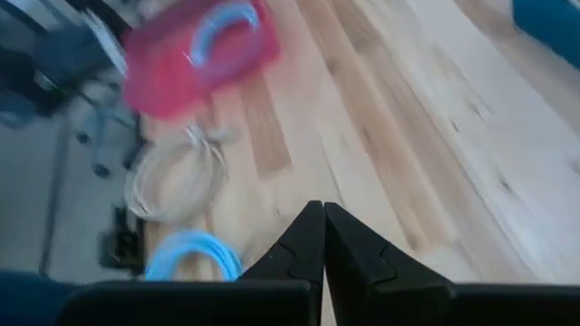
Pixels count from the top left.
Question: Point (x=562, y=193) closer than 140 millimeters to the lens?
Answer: no

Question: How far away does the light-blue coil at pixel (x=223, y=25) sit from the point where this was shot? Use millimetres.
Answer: 571 millimeters

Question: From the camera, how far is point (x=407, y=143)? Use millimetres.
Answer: 357 millimeters

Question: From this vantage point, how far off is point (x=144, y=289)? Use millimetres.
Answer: 35 millimeters

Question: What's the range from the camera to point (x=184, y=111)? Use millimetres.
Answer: 537 millimeters

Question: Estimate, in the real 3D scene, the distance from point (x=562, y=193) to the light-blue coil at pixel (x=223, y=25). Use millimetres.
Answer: 529 millimeters

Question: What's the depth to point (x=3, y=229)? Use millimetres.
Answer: 1643 millimeters

